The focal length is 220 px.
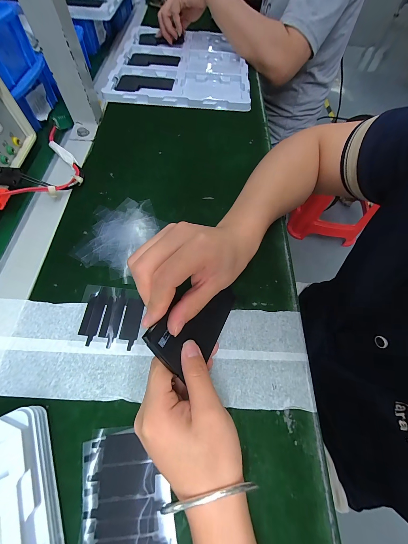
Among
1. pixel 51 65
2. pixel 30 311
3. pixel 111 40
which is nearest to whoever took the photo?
pixel 30 311

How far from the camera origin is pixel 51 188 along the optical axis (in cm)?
28.3

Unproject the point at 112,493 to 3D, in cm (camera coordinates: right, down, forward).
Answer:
(-7.2, 17.4, 18.4)

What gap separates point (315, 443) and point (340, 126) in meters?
0.342

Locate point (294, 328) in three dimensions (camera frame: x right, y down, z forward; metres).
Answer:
(0.097, 0.060, 0.244)

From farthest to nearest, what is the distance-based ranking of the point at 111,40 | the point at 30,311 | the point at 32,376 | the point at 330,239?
the point at 330,239 → the point at 111,40 → the point at 30,311 → the point at 32,376

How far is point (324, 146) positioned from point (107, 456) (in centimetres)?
38.9

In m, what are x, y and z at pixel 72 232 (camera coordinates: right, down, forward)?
(-0.167, -0.051, 0.282)

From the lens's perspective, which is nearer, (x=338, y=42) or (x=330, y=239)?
(x=338, y=42)

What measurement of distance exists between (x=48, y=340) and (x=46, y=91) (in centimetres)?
41.0

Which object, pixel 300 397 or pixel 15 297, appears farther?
pixel 15 297

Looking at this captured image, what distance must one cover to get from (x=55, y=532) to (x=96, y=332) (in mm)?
140

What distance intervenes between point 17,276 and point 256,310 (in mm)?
271

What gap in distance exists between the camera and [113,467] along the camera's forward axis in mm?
191

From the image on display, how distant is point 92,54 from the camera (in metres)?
0.457

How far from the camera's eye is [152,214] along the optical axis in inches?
11.82

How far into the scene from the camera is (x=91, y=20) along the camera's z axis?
42.9 centimetres

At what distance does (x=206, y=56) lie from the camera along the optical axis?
0.491 meters

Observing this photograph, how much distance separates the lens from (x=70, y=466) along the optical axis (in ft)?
0.623

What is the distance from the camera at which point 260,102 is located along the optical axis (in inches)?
16.80

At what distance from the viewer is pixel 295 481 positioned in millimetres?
192

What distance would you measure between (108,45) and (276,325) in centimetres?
71.6

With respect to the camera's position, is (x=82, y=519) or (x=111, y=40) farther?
(x=111, y=40)
